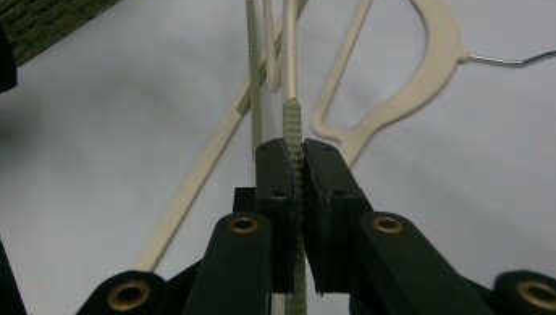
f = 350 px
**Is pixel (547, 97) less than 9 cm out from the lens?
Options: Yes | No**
No

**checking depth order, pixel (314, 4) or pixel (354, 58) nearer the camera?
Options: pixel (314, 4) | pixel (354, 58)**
pixel (354, 58)

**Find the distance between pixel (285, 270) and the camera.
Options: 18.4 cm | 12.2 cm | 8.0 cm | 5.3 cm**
8.0 cm

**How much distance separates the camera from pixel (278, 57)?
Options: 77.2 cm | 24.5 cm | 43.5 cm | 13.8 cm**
24.5 cm

